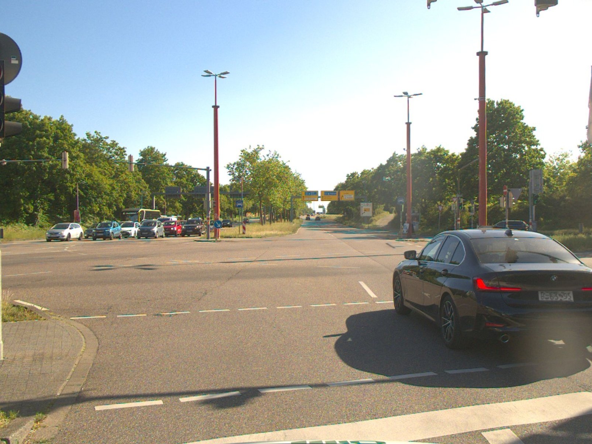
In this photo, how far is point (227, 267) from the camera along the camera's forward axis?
1953cm

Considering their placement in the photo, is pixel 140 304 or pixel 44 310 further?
pixel 140 304

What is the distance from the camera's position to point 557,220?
65.5m

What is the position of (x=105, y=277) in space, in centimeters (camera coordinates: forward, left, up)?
(1627, 514, -142)

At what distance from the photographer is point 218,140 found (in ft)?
158

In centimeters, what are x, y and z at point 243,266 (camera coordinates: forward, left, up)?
(1962, 172, -141)

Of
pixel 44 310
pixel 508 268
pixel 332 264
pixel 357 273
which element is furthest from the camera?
pixel 332 264

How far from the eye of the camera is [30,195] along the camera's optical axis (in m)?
68.1

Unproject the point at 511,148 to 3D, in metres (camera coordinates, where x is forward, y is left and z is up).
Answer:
(65.81, -23.92, 7.79)

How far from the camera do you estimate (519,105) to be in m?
67.0

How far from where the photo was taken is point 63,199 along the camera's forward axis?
72210mm

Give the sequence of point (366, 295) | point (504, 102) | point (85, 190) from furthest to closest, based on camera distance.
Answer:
point (85, 190) → point (504, 102) → point (366, 295)

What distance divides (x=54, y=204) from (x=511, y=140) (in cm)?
5647

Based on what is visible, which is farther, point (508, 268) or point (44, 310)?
point (44, 310)

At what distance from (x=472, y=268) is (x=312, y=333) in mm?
2441

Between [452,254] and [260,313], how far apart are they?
369 cm

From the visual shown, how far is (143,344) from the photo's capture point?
7.68 meters

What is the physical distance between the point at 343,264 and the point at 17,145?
52.8 metres

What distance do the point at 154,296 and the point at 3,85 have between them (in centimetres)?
658

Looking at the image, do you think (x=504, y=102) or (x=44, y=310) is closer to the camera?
(x=44, y=310)

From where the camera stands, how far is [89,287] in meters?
13.9

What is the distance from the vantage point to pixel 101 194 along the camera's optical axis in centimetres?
7637

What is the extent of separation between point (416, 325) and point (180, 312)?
4.02 meters
